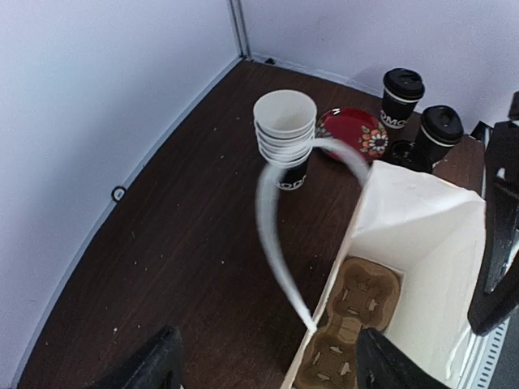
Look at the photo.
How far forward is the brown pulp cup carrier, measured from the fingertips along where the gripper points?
9.8 inches.
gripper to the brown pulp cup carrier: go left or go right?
Right.
